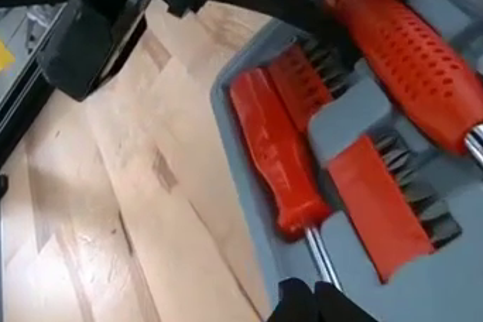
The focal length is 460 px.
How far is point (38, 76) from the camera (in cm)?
47.8
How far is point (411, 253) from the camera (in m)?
0.144
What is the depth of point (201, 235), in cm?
22.7
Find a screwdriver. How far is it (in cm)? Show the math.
Location: (273, 141)
Edges: (270, 189), (312, 172)
Span in pixels = √((312 - 270)² + (189 - 172)²) = 45 px
Real span ≈ 1.8 cm
Depth = focal length × real span / span in pixels = 460 × 1.8 / 45 = 18.4 cm
